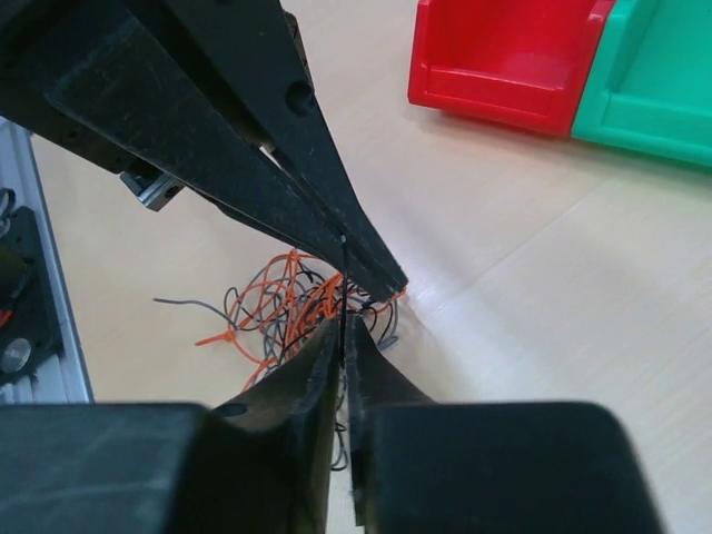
1. In photo terms, if a rope tied to the red open-fronted plastic bin @ (507, 61) is pulled leftwards, does the red open-fronted plastic bin @ (507, 61) move away from the centre or toward the centre?
Toward the centre
2. Were the green open-fronted plastic bin @ (646, 100) exchanged with an item placed at the very middle of the picture, in which direction, left or right, would the item be carried?
Right
